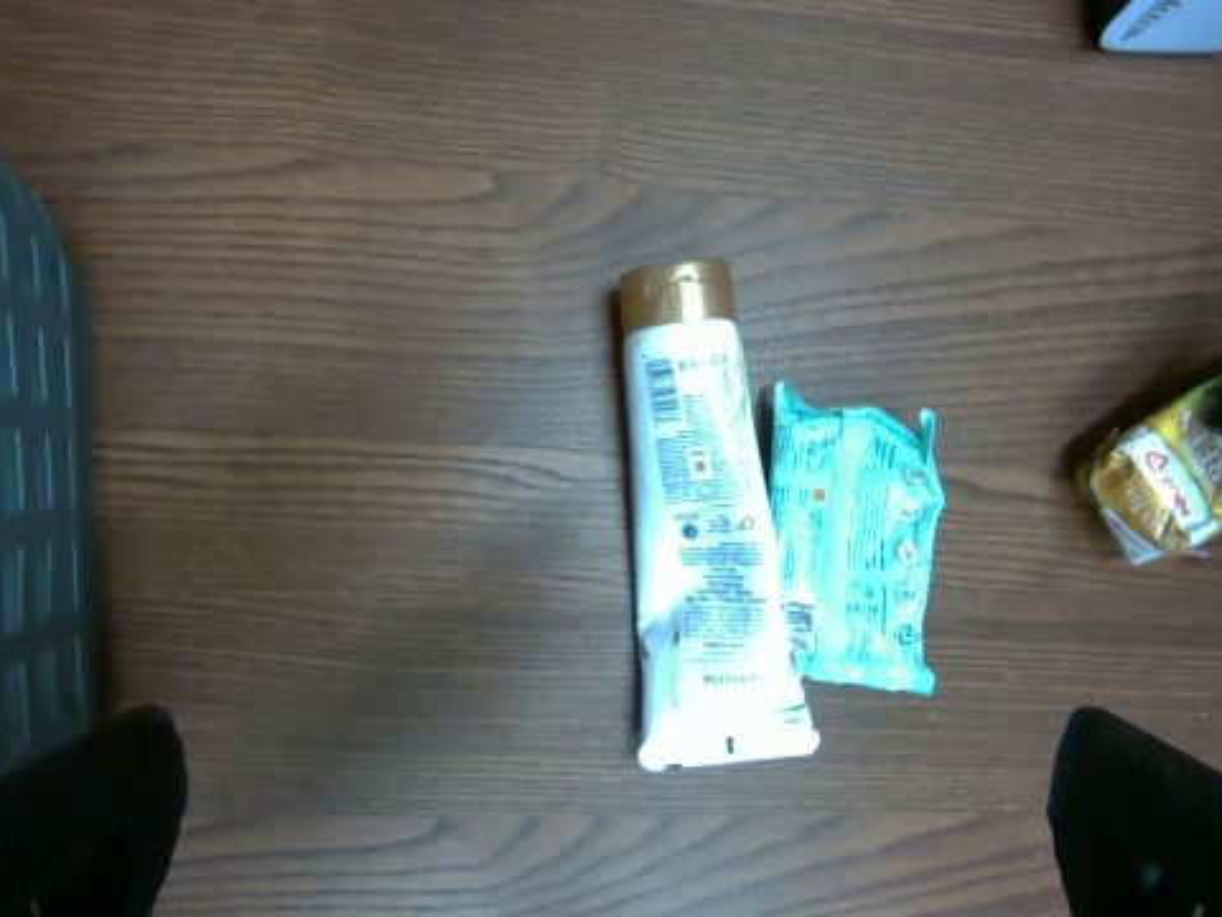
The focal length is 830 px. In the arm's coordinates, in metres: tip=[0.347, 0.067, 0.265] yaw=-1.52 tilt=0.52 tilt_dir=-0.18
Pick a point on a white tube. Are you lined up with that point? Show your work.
White tube: pixel (721, 696)
Where the gripper would land: (520, 567)
Offset right in the picture ≈ 0.083 m
Offset up in the picture ≈ -0.050 m
Picture right, in the arm's axes = (cos(yaw), sin(yaw)) = (cos(-1.52), sin(-1.52)) = (0.051, -0.999)
Picture up, in the arm's axes = (-sin(yaw), cos(yaw)) = (0.999, 0.051)
Move = offset right × picture right + offset up × picture up = 0.083 × (0.051, -0.999) + (-0.050) × (0.999, 0.051) = (-0.046, -0.085) m
New position = tip + move = (0.347, 0.067) + (-0.046, -0.085) = (0.301, -0.018) m
Length of the move = √((-0.046)² + (-0.085)²) = 0.097 m
Lined up (within 0.02 m)? 0.097 ≥ 0.02, so no
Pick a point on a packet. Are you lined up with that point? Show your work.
Packet: pixel (859, 497)
Where the gripper would land: (520, 567)
Offset right in the picture ≈ 0.144 m
Offset up in the picture ≈ 0.033 m
Picture right, in the arm's axes = (cos(yaw), sin(yaw)) = (cos(-1.52), sin(-1.52)) = (0.051, -0.999)
Picture up, in the arm's axes = (-sin(yaw), cos(yaw)) = (0.999, 0.051)
Move = offset right × picture right + offset up × picture up = 0.144 × (0.051, -0.999) + 0.033 × (0.999, 0.051) = (0.040, -0.142) m
New position = tip + move = (0.347, 0.067) + (0.040, -0.142) = (0.387, -0.075) m
Length of the move = √(0.040² + (-0.142)²) = 0.148 m
Lined up (within 0.02 m)? 0.148 ≥ 0.02, so no
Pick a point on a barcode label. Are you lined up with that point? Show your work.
Barcode label: pixel (660, 370)
Where the gripper would land: (520, 567)
Offset right in the picture ≈ 0.053 m
Offset up in the picture ≈ 0.082 m
Picture right, in the arm's axes = (cos(yaw), sin(yaw)) = (cos(-1.52), sin(-1.52)) = (0.051, -0.999)
Picture up, in the arm's axes = (-sin(yaw), cos(yaw)) = (0.999, 0.051)
Move = offset right × picture right + offset up × picture up = 0.053 × (0.051, -0.999) + 0.082 × (0.999, 0.051) = (0.085, -0.049) m
New position = tip + move = (0.347, 0.067) + (0.085, -0.049) = (0.432, 0.018) m
Length of the move = √(0.085² + (-0.049)²) = 0.098 m
Lined up (within 0.02 m)? 0.098 ≥ 0.02, so no
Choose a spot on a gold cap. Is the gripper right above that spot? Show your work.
Gold cap: pixel (683, 291)
Where the gripper would land: (520, 567)
Offset right in the picture ≈ 0.062 m
Offset up in the picture ≈ 0.114 m
Picture right, in the arm's axes = (cos(yaw), sin(yaw)) = (cos(-1.52), sin(-1.52)) = (0.051, -0.999)
Picture up, in the arm's axes = (-sin(yaw), cos(yaw)) = (0.999, 0.051)
Move = offset right × picture right + offset up × picture up = 0.062 × (0.051, -0.999) + 0.114 × (0.999, 0.051) = (0.117, -0.056) m
New position = tip + move = (0.347, 0.067) + (0.117, -0.056) = (0.464, 0.011) m
Length of the move = √(0.117² + (-0.056)²) = 0.130 m
Lined up (within 0.02 m)? 0.130 ≥ 0.02, so no
